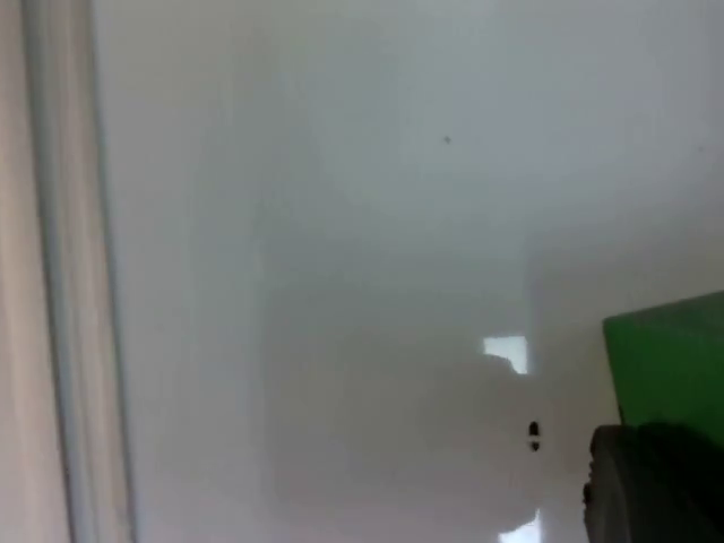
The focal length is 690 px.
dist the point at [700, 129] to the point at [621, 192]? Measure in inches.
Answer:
About 0.9 inches apart.
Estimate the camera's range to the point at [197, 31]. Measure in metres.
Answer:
It's about 0.132 metres away.
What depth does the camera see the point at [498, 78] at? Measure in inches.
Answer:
About 5.6 inches from the camera.
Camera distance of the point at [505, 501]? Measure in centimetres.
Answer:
I'd estimate 14.3 centimetres.
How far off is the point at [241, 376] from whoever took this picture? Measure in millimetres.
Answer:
Somewhere near 135 millimetres.
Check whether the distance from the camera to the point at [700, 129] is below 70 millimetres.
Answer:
no
